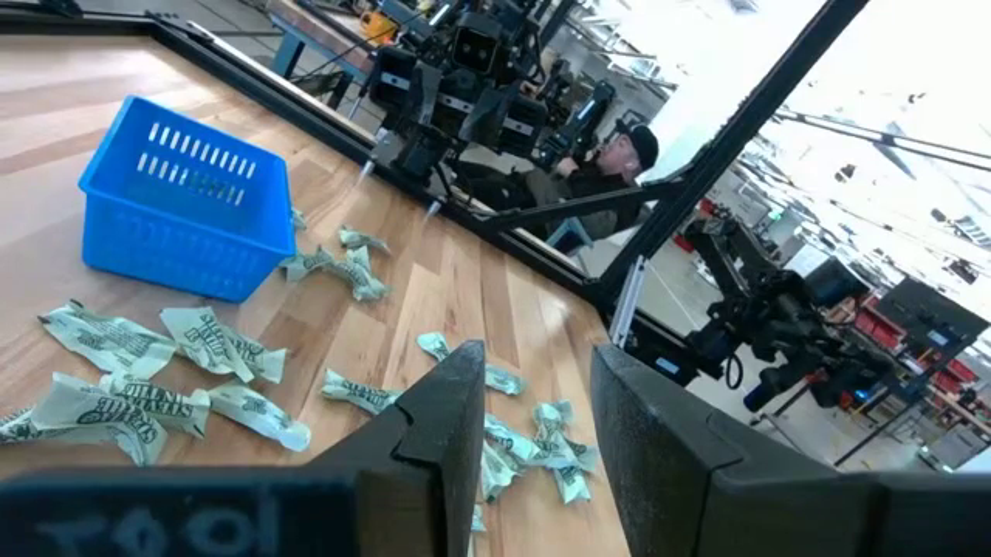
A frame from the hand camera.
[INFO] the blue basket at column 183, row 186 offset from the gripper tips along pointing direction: 287 millimetres.
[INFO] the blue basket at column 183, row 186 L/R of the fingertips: Left.
